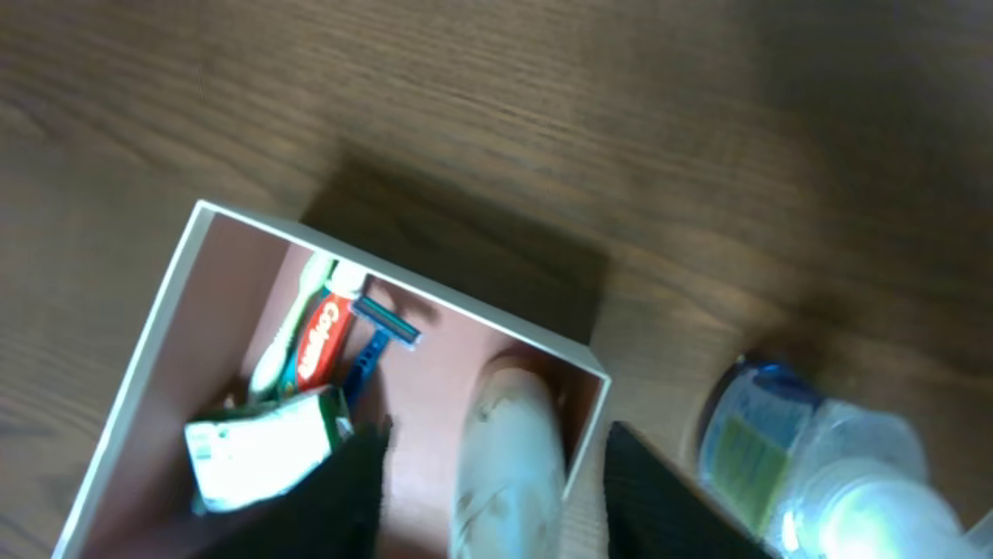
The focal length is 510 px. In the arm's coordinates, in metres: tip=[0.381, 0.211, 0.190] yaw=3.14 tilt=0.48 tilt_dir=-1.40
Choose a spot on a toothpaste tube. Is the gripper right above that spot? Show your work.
Toothpaste tube: at (307, 367)
Where the gripper would land: (525, 354)
Offset right in the image ≈ -0.122 m
Offset up in the image ≈ -0.007 m
Image right, in the arm's axes = (cos(yaw), sin(yaw)) = (cos(3.14), sin(3.14)) = (-1.000, 0.002)
Image up, in the arm's axes = (-sin(yaw), cos(yaw)) = (-0.002, -1.000)
Move = offset right × image right + offset up × image up = -0.122 × (-1.000, 0.002) + (-0.007) × (-0.002, -1.000) = (0.122, 0.007) m
Goal = tip + move = (0.381, 0.211) + (0.122, 0.007) = (0.503, 0.218) m
Distance to move = √(0.122² + 0.007²) = 0.122 m
Lined up (within 0.02 m)? 0.122 ≥ 0.02, so no
